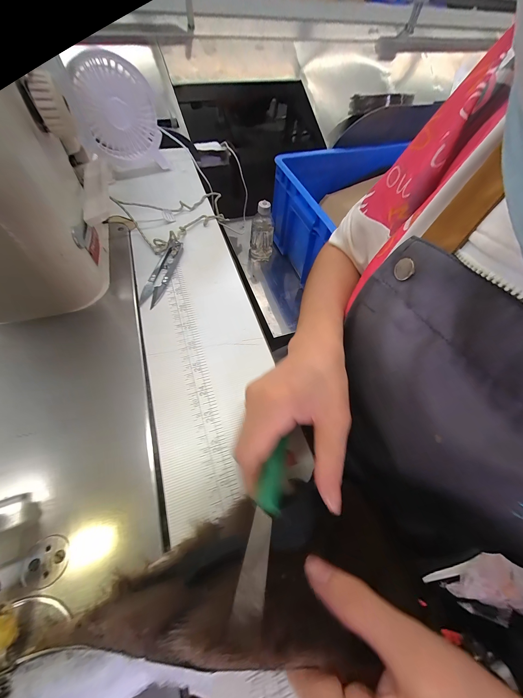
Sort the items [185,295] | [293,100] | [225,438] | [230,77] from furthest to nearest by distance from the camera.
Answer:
[293,100]
[230,77]
[185,295]
[225,438]

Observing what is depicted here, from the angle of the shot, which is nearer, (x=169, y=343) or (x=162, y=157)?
(x=169, y=343)

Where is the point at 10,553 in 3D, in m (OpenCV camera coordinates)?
(-0.165, 0.134, 0.162)

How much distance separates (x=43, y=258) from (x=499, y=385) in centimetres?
36.0

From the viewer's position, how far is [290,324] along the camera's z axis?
0.596m

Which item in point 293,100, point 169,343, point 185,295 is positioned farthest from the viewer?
point 293,100

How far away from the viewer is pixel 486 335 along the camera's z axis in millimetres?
141

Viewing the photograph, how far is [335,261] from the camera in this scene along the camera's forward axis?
292 mm

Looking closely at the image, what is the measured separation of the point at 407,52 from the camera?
0.872 m

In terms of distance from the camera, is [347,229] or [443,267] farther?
[347,229]

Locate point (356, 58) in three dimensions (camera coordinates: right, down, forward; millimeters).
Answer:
(315, -962, 819)

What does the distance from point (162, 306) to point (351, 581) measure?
0.272 meters

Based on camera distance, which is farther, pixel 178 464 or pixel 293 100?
pixel 293 100

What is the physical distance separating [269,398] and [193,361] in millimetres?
114

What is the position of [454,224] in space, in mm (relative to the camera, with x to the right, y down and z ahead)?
(125, -81, 160)

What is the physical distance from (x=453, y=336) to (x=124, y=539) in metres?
0.328

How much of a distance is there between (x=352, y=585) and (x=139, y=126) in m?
0.551

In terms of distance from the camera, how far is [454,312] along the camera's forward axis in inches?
6.11

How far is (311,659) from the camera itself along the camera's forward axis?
0.107 m

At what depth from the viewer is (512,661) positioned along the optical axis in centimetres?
23.4

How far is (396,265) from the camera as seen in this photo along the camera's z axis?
0.179 m

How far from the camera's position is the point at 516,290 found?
0.415 ft

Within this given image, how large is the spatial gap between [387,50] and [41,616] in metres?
1.497
